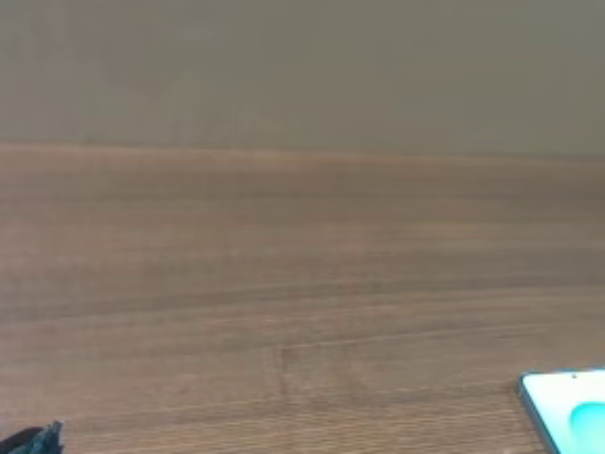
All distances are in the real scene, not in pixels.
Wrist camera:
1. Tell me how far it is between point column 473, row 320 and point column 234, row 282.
157 mm
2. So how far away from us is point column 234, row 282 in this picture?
453 mm
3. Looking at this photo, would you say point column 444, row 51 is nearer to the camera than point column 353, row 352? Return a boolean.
false
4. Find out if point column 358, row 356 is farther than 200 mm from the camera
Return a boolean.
true
